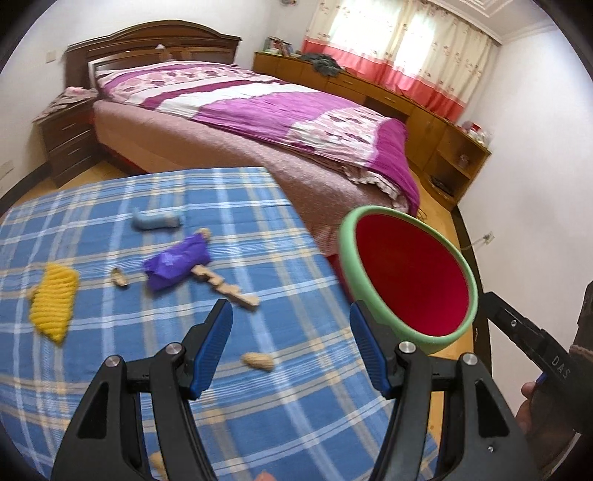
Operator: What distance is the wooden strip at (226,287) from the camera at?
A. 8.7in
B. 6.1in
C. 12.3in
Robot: A
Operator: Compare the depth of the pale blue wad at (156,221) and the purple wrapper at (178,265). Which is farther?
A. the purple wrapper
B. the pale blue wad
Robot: B
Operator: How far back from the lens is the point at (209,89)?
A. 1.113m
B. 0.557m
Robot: A
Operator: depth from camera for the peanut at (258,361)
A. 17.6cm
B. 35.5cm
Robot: A
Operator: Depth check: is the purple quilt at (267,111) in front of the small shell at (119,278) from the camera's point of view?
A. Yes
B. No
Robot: B
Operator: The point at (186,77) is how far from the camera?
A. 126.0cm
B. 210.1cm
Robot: A
